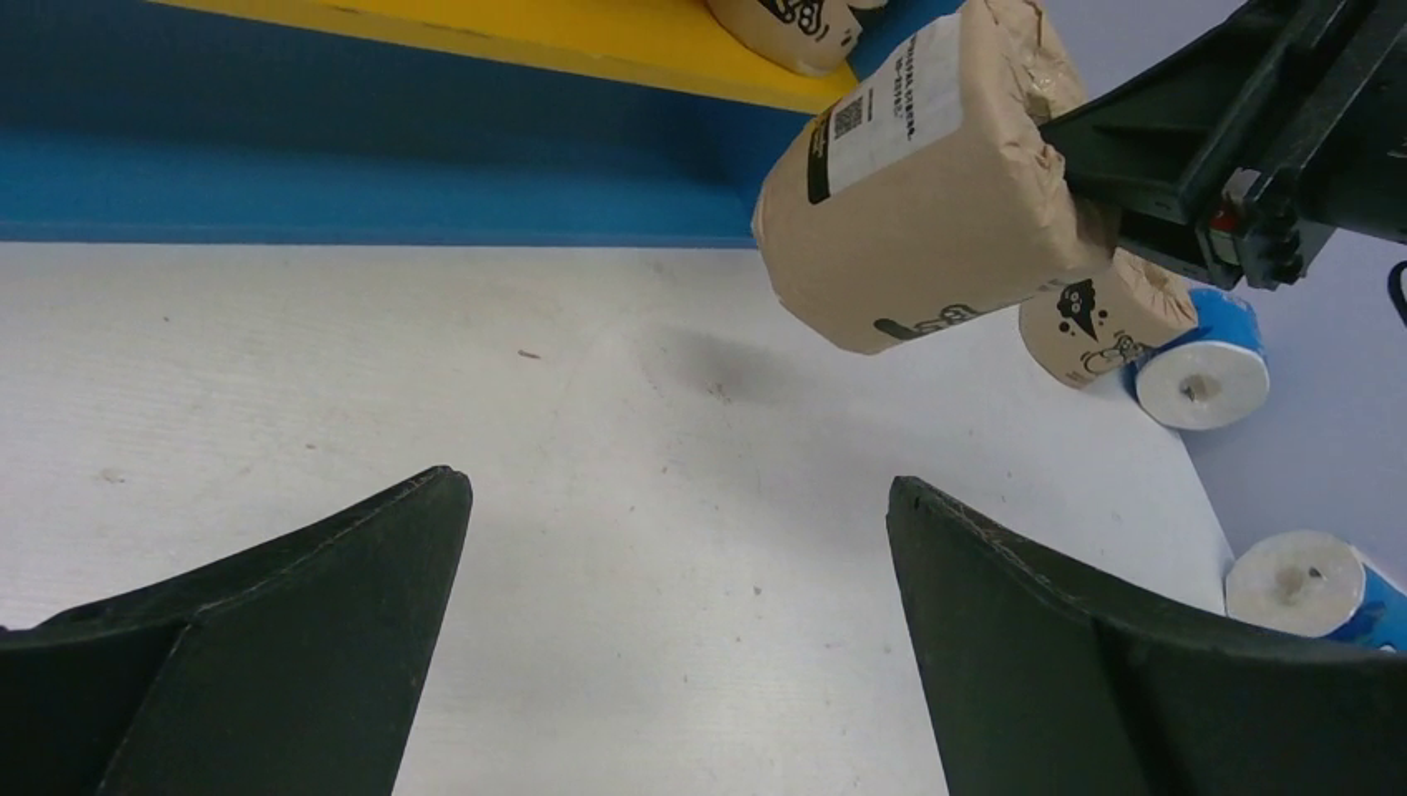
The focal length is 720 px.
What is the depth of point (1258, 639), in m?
0.068
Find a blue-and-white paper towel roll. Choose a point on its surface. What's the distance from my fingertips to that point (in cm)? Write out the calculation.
Where the fingertips would meet: at (674, 488), depth ≈ 14.9 cm
Blue-and-white paper towel roll: at (1203, 377), depth ≈ 70.5 cm
Ahead = object depth − fingertip depth = 70.5 − 14.9 = 55.6 cm
Right of the fingertips ≈ 50.6 cm
Down from the fingertips ≈ -4.6 cm
Straight-line distance = √(ahead² + right² + down²) = √(55.6² + 50.6² + (-4.6)²) = 75.3 cm
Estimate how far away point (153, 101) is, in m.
0.352
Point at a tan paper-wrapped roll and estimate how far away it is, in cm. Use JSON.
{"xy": [921, 223], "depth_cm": 26.4}
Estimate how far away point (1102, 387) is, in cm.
72.4
